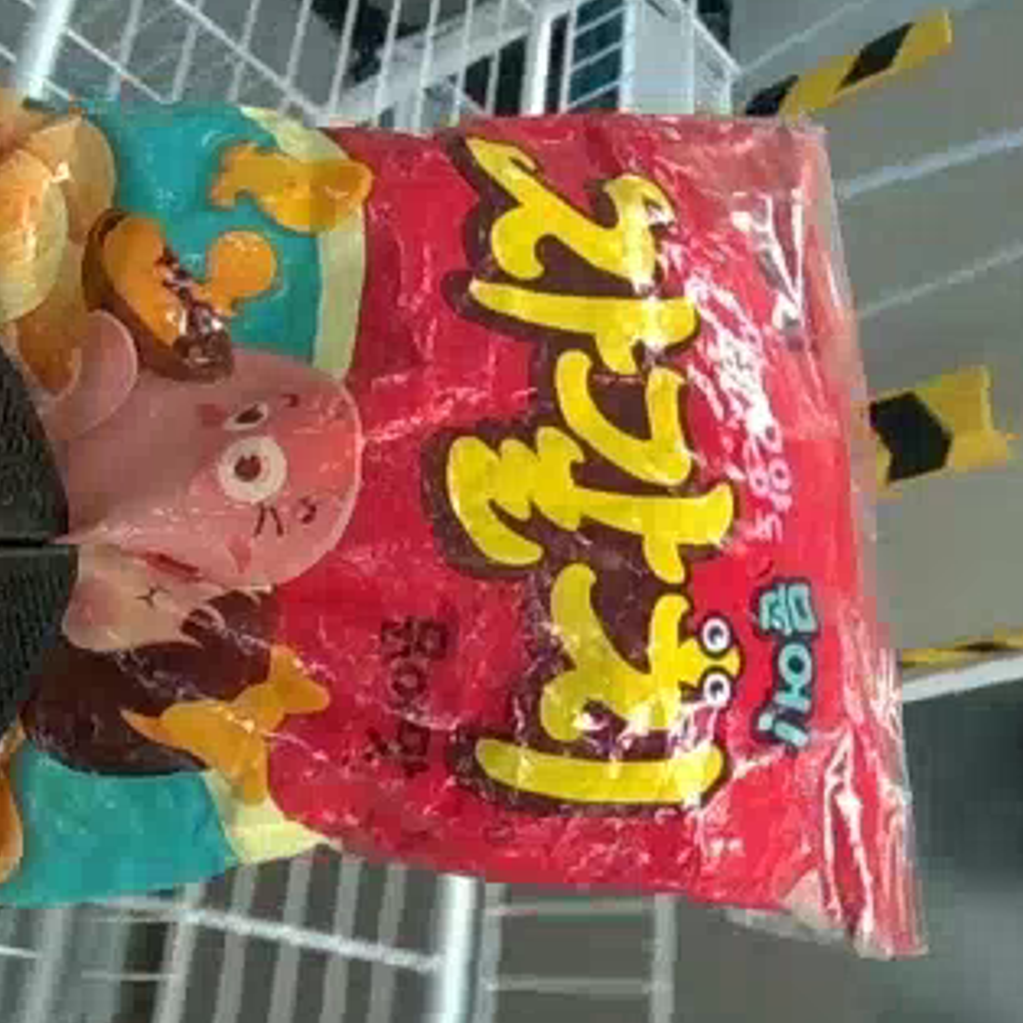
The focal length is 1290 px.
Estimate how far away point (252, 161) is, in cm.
20.4
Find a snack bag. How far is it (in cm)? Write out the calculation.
Location: (461, 431)
Edge pixels: (252, 859), (296, 124)
Apparent size = √((296 - 252)² + (859 - 124)²) = 736 px
True size ≈ 11.9 cm
Distance from the camera = focal length · true size / apparent size = 1290 · 11.9 / 736 = 20.9 cm
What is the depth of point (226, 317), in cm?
19.7
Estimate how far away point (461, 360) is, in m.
0.199
